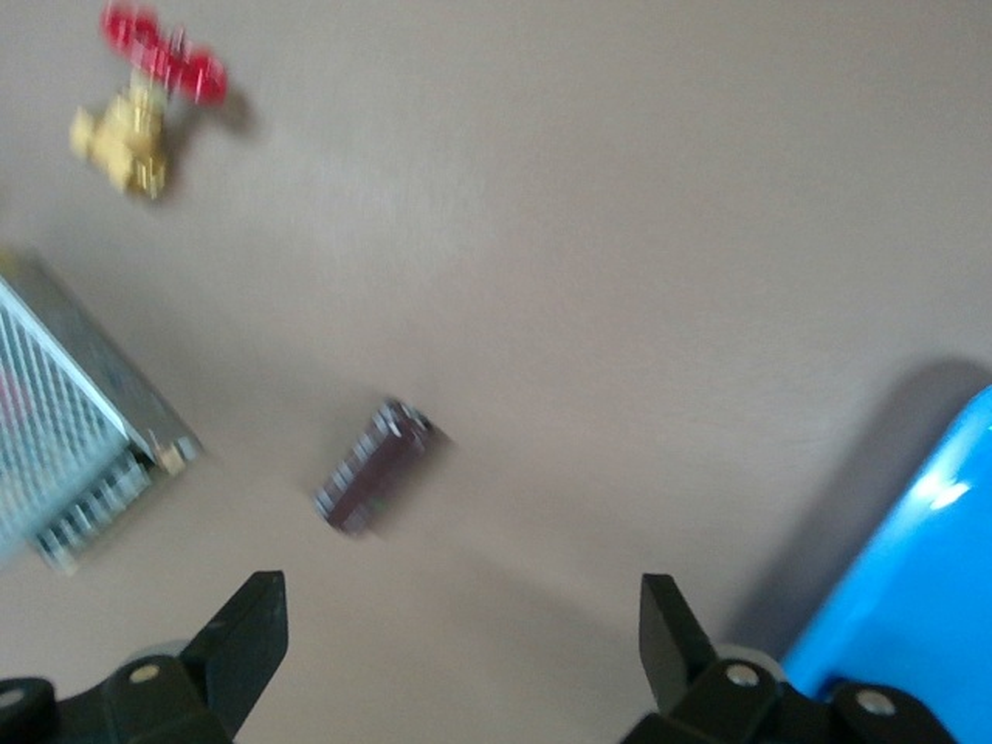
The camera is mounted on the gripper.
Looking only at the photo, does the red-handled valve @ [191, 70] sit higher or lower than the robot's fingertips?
Higher.

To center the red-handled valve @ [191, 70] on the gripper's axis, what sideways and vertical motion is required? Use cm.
12.6cm to the left, 18.9cm up.

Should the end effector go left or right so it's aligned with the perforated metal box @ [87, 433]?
Left.

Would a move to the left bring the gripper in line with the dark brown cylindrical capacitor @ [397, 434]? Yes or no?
Yes.

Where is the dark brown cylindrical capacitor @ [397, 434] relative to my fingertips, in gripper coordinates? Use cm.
3.7cm to the left, 2.7cm up, 11.1cm forward.

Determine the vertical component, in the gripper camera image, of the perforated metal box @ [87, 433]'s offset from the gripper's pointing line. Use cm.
2.8cm up.

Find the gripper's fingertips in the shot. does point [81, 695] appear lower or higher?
Lower.

